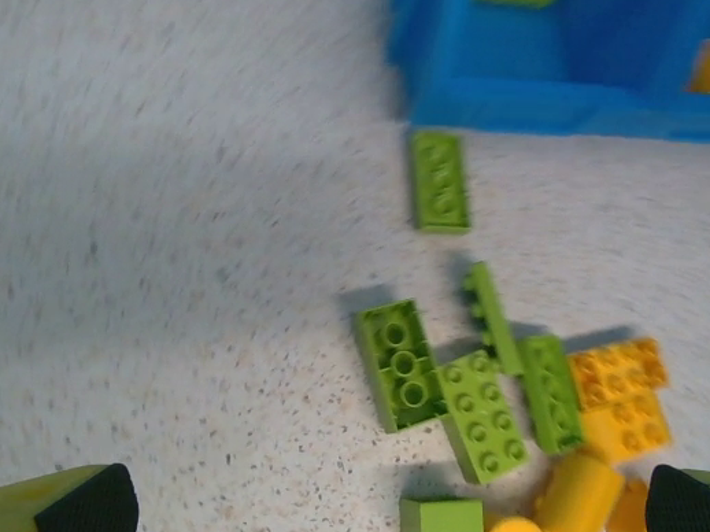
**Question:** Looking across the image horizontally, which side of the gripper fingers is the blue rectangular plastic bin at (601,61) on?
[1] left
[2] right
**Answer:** [2]

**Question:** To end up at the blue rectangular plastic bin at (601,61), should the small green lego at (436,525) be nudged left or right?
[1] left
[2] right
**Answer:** [2]

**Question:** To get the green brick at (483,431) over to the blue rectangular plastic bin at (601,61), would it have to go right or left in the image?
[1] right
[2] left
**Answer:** [1]

